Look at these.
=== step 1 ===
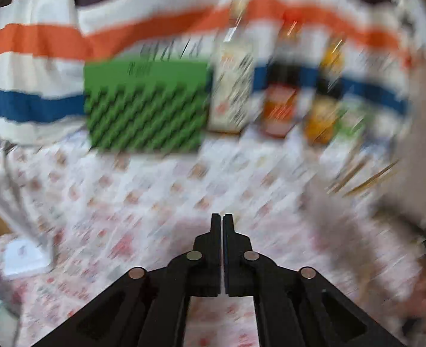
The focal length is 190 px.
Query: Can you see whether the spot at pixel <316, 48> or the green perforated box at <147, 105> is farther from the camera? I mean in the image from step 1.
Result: In terms of distance to the camera, between the spot at pixel <316, 48> and the green perforated box at <147, 105> the larger belongs to the spot at pixel <316, 48>.
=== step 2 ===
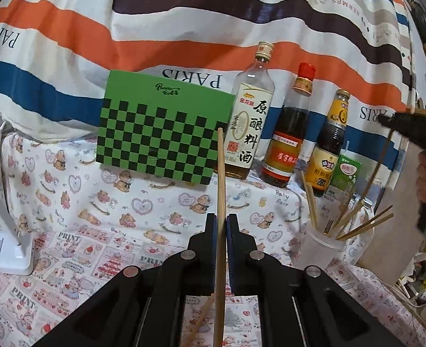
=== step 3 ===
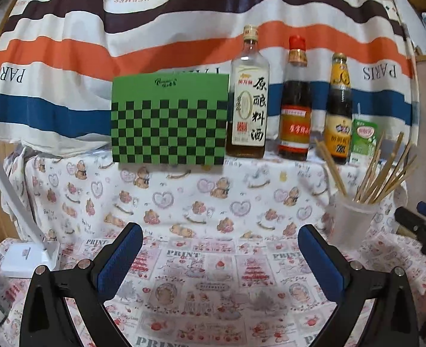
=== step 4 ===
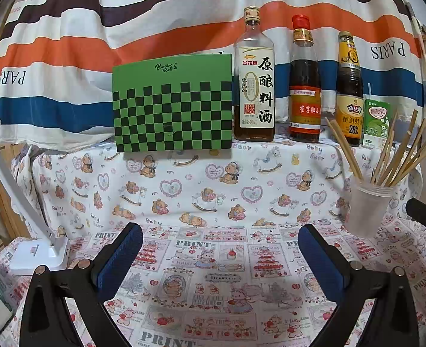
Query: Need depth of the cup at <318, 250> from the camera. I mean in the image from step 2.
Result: Seen from the camera, the cup at <318, 250> lies at a depth of 28.7 cm.
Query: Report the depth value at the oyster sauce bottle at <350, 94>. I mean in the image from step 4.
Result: The distance from the camera to the oyster sauce bottle at <350, 94> is 25.2 cm.
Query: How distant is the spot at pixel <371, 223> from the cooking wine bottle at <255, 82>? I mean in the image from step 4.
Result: The distance separating the cooking wine bottle at <255, 82> and the spot at pixel <371, 223> is roughly 31.5 cm.
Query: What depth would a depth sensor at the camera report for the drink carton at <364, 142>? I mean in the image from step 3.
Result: The range from the camera to the drink carton at <364, 142> is 31.5 cm.
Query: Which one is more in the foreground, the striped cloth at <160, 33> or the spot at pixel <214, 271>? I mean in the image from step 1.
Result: Weighing the striped cloth at <160, 33> against the spot at pixel <214, 271> for camera distance, the nearer is the spot at pixel <214, 271>.
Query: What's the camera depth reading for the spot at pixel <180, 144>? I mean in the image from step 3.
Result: The estimated depth of the spot at pixel <180, 144> from the camera is 25.5 cm.
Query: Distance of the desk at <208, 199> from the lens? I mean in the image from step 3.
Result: The z-distance from the camera to the desk at <208, 199> is 30.4 cm.
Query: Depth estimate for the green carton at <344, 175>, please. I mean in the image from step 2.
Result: In camera coordinates, the green carton at <344, 175> has a depth of 36.6 cm.
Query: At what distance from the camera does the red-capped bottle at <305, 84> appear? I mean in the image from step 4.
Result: Relative to the camera, the red-capped bottle at <305, 84> sits at a depth of 26.4 cm.
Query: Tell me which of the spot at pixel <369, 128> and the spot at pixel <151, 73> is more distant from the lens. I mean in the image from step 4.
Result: Between the spot at pixel <369, 128> and the spot at pixel <151, 73>, the greater distance from the camera belongs to the spot at pixel <369, 128>.
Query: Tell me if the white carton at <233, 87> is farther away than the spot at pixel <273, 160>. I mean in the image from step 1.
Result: no
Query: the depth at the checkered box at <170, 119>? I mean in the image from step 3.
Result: The checkered box at <170, 119> is at a depth of 24.3 cm.
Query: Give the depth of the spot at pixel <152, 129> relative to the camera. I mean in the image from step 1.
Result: The depth of the spot at pixel <152, 129> is 23.2 cm.
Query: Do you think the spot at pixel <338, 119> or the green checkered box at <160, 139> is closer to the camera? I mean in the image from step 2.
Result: The spot at pixel <338, 119> and the green checkered box at <160, 139> differ in depth, and the closer of them is the green checkered box at <160, 139>.
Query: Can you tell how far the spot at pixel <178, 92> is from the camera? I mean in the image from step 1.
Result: The z-distance from the camera to the spot at pixel <178, 92> is 21.0 cm.
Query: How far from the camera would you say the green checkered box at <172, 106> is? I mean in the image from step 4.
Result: The green checkered box at <172, 106> sits 23.0 cm from the camera.
